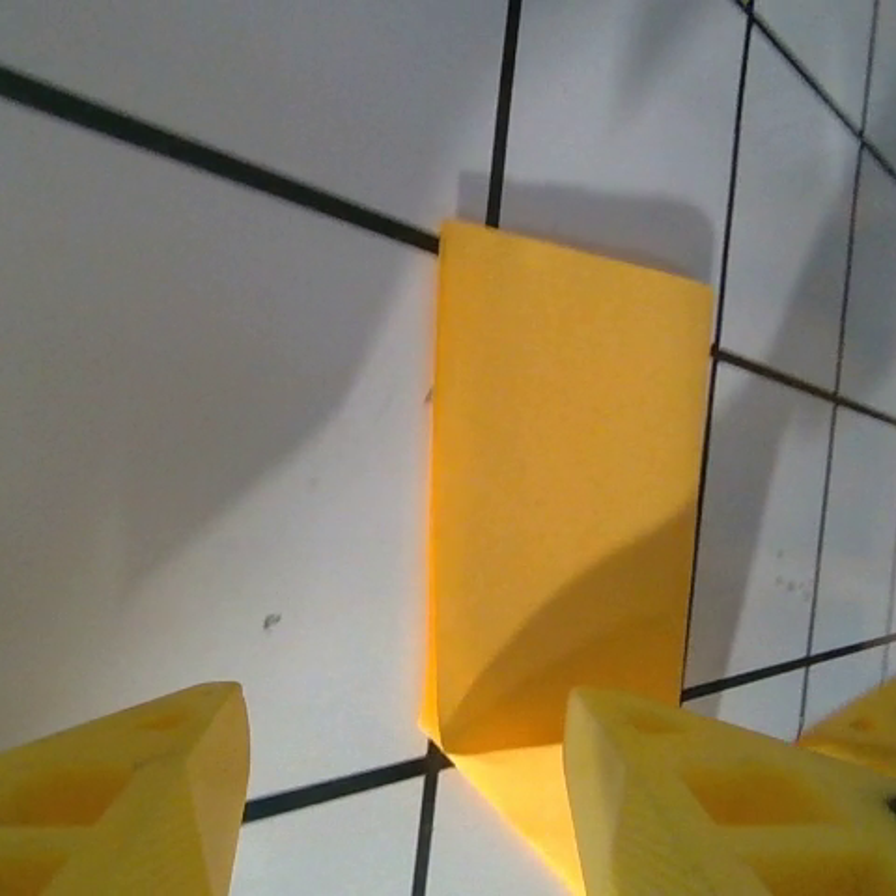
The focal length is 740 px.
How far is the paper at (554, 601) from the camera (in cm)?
16.5
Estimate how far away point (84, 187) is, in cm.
9.6
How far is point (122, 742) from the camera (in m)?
0.075
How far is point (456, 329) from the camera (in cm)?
14.1
